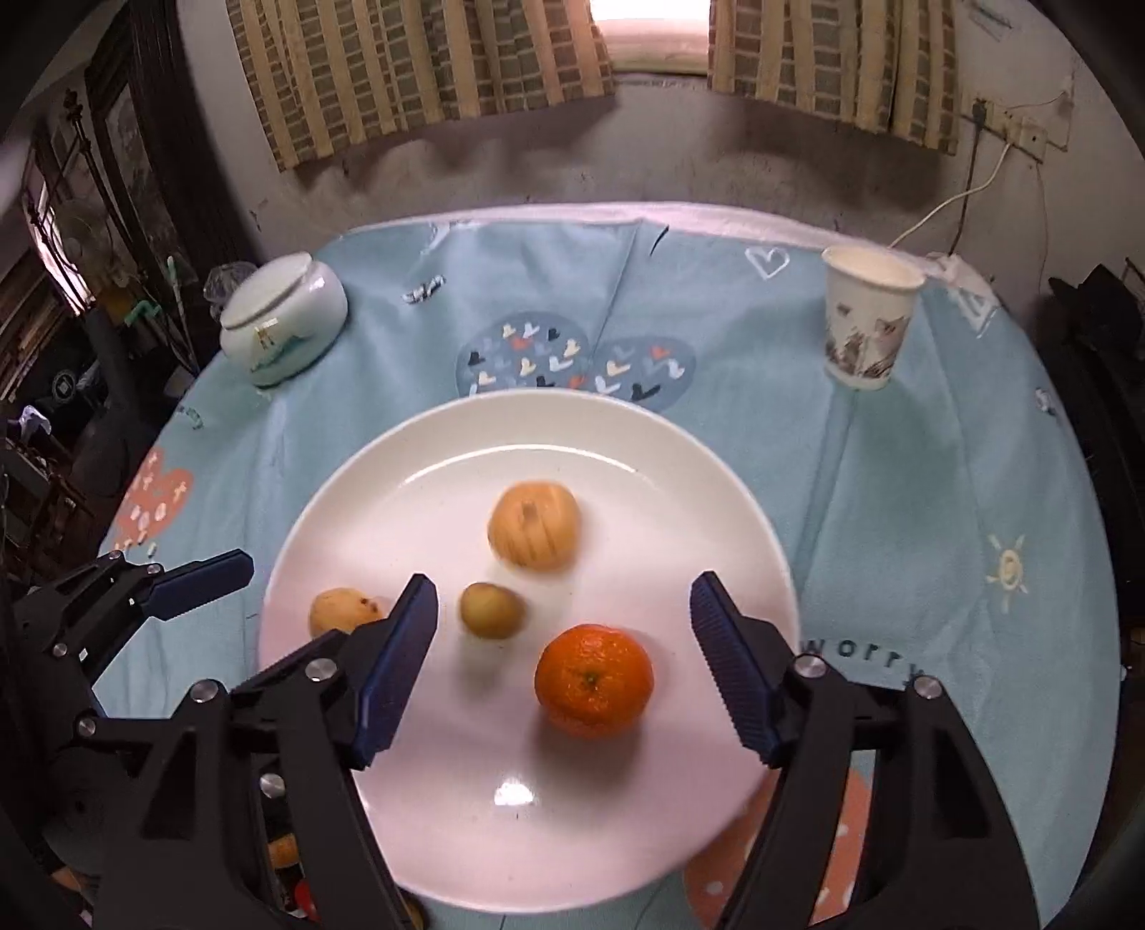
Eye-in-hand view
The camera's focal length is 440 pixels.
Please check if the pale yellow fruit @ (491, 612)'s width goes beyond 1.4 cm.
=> yep
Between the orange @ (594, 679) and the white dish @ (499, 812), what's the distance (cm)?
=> Looks like 8.2 cm.
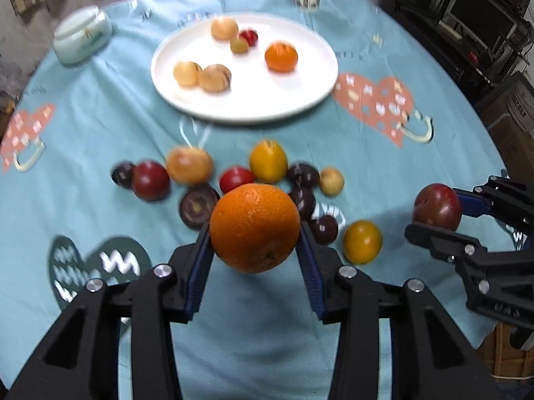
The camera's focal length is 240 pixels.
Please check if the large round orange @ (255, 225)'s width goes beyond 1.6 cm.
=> yep
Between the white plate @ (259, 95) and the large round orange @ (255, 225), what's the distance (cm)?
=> Looks like 22.0 cm.
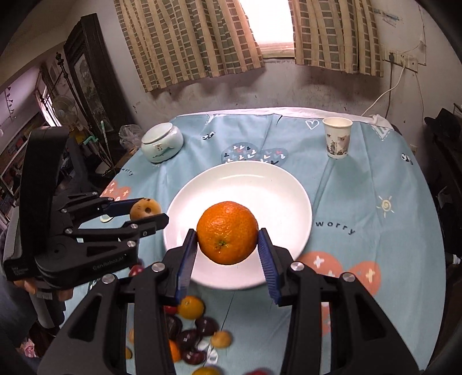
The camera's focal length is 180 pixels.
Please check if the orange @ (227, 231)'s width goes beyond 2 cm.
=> yep
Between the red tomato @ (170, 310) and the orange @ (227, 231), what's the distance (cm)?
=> Looks like 20.0 cm.
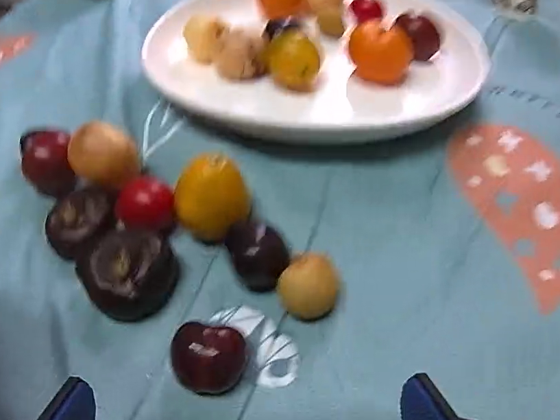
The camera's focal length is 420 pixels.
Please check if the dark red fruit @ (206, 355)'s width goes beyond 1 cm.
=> yep
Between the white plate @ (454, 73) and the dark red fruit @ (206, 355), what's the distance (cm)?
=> Looks like 26.1 cm.
